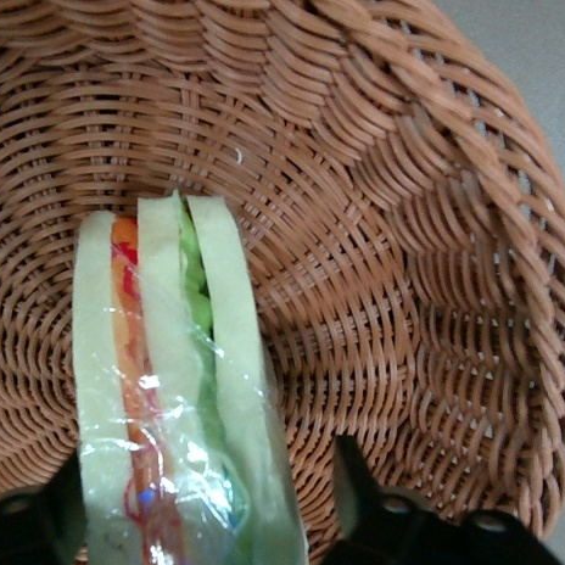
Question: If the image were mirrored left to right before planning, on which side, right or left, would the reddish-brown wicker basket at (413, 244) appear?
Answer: Left

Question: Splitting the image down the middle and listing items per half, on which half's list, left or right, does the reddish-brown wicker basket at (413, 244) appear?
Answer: Right

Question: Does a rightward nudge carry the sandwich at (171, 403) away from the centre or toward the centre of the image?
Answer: Toward the centre

